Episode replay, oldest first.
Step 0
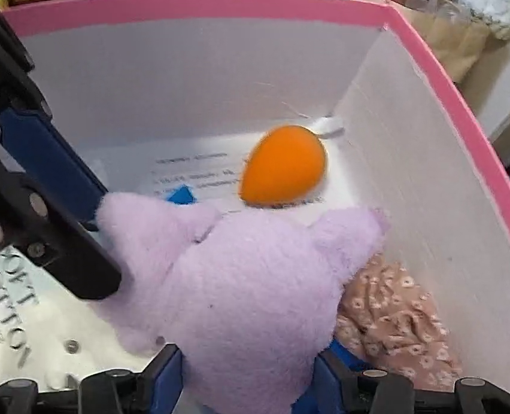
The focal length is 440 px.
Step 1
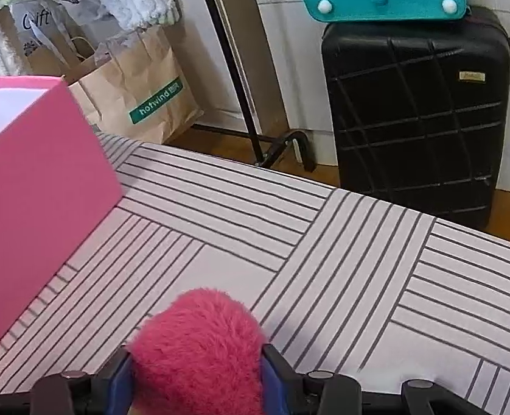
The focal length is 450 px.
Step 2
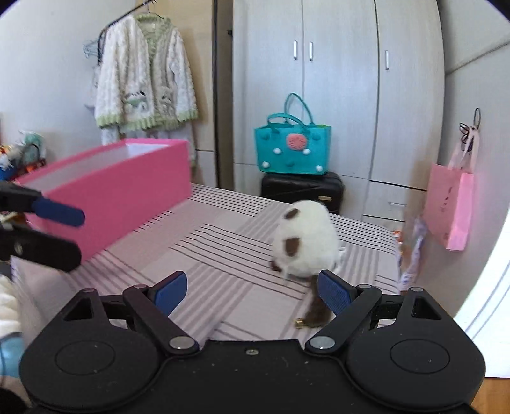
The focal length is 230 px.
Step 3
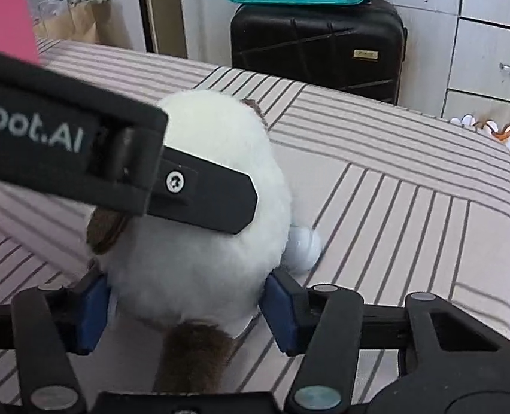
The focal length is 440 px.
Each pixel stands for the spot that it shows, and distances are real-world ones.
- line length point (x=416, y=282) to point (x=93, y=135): 16 cm
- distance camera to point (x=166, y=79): 32 cm
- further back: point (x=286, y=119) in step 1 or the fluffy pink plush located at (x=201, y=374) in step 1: point (x=286, y=119) in step 1
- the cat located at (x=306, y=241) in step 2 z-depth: 23 cm
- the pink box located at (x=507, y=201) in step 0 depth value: 17 cm
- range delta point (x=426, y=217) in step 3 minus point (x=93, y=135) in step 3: 15 cm
